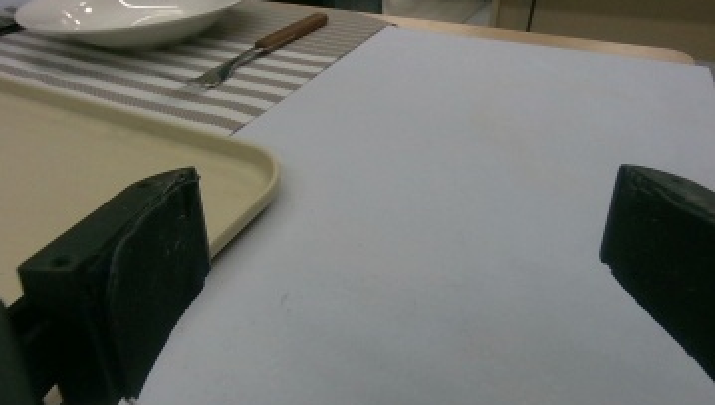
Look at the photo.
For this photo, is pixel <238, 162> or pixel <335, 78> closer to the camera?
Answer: pixel <238, 162>
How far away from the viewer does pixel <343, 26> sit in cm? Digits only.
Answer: 44
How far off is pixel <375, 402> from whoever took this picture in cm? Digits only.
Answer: 14
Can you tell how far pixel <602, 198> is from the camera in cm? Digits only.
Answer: 21
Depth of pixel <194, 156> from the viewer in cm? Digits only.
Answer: 25
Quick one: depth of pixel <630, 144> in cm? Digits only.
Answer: 25
